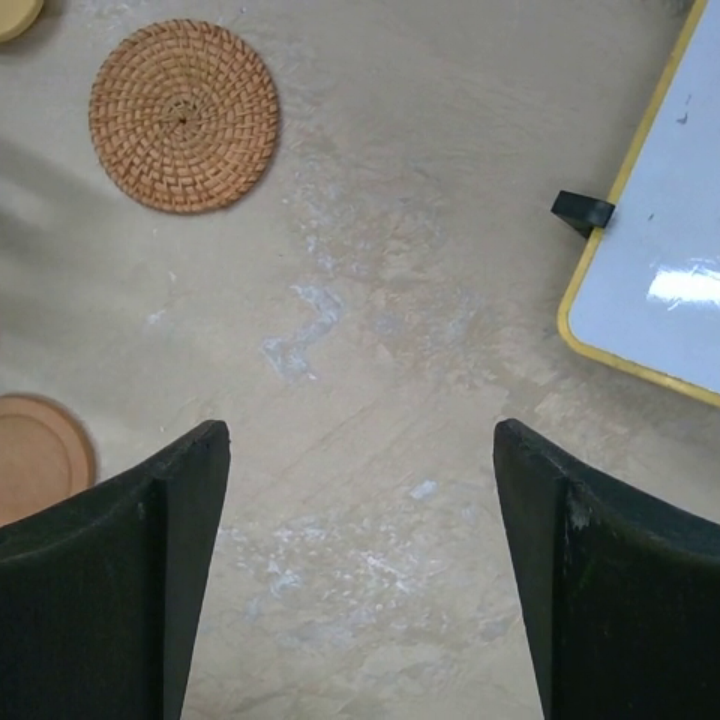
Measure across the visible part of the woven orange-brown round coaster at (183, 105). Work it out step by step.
True size ≈ 10.7 cm
Edges: (90, 116), (278, 116)
Apparent size = 278 − 90 = 188 px
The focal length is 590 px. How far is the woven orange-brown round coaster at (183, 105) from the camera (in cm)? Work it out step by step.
Depth = focal length × true size / apparent size = 590 × 10.7 / 188 = 33.6 cm
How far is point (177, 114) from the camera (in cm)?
33.2
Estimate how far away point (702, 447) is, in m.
0.35
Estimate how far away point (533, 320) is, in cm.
34.4
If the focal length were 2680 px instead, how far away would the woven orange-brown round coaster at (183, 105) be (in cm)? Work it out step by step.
Depth = focal length × true size / apparent size = 2680 × 10.7 / 188 = 152.5 cm
